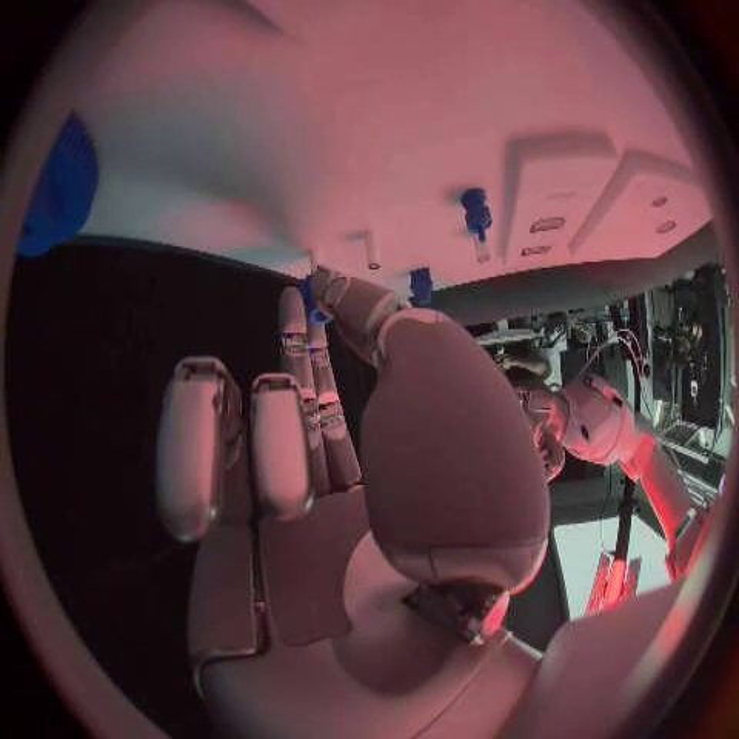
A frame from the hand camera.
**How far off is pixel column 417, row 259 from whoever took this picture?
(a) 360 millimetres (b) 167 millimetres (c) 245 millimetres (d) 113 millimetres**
(b) 167 millimetres

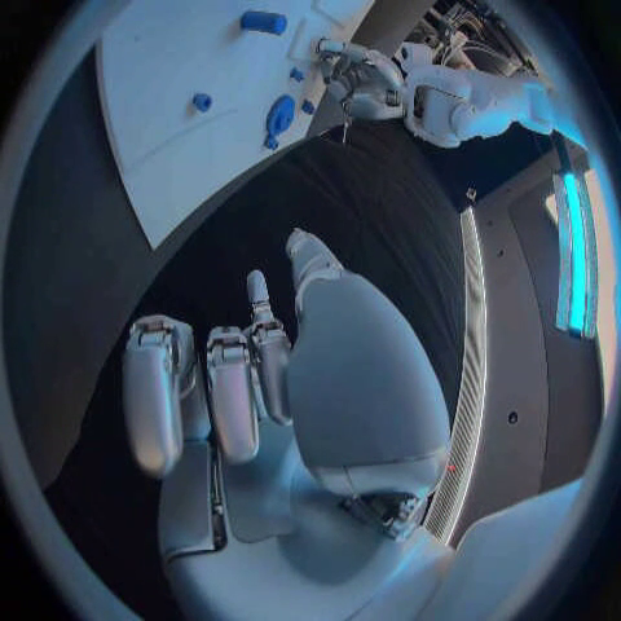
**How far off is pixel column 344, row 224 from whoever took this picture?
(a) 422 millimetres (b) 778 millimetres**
(b) 778 millimetres

